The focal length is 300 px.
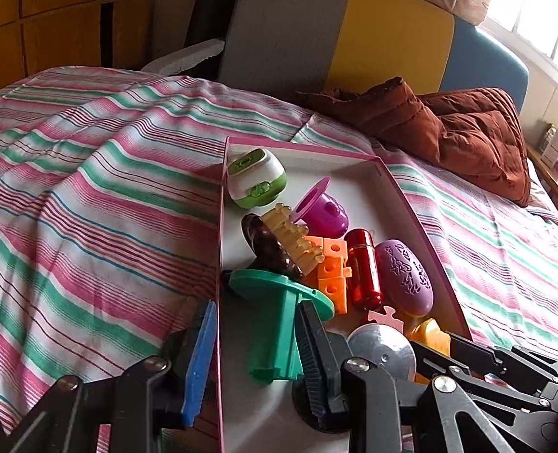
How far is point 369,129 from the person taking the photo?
0.45 meters

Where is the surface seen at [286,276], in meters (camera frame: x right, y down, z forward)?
(0.005, 0.030, 0.174)

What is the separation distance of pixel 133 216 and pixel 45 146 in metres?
0.21

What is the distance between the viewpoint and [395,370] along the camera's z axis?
12.1cm

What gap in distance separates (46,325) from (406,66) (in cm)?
105.8

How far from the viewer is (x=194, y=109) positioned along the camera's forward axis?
40.0cm

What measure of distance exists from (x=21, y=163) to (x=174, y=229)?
0.23m

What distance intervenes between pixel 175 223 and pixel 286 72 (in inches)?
33.18

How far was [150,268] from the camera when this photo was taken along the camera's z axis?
209 millimetres

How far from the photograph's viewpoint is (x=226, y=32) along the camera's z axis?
2.951ft

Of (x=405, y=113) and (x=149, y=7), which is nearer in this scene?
(x=405, y=113)

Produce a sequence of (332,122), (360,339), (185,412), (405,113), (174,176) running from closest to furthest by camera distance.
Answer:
(185,412)
(360,339)
(174,176)
(405,113)
(332,122)

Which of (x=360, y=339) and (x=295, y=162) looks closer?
(x=360, y=339)

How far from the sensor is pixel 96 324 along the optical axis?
16.5 centimetres

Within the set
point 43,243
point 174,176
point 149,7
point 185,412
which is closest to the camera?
point 185,412

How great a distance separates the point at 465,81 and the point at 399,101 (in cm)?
66.2

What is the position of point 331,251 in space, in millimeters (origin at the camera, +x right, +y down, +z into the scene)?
(41, 19, 226)

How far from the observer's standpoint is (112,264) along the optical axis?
0.667 feet

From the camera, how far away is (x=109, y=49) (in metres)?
0.86

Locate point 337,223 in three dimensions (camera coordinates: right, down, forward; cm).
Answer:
(4.9, -0.2, 24.6)

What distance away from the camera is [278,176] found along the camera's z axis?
24.0cm

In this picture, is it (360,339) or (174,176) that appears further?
(174,176)

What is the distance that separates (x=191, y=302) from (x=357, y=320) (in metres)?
0.12
